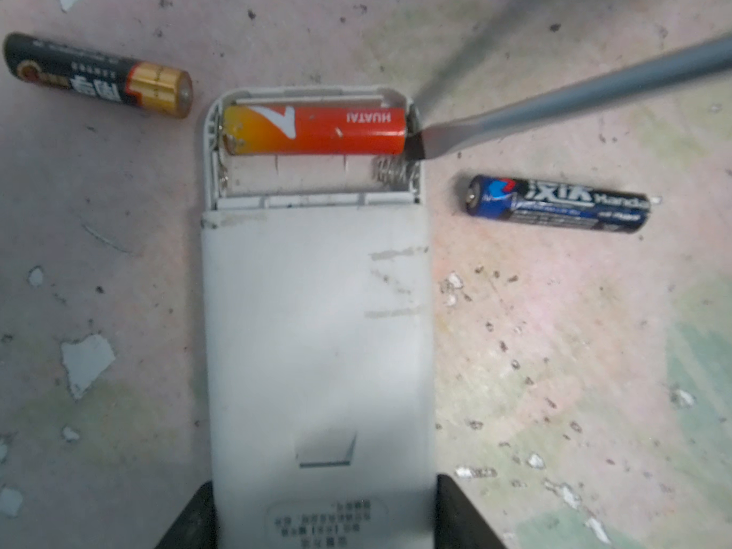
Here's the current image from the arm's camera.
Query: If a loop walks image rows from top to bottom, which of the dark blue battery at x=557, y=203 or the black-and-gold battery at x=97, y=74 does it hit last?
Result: the dark blue battery
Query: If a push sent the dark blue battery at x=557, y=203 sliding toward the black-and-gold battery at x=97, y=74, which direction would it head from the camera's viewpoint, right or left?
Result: left
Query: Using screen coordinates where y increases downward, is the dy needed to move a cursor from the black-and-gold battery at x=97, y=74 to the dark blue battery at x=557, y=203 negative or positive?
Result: positive
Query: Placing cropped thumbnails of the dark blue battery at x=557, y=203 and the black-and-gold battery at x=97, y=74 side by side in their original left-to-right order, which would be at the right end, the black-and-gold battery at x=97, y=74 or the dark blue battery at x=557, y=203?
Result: the dark blue battery
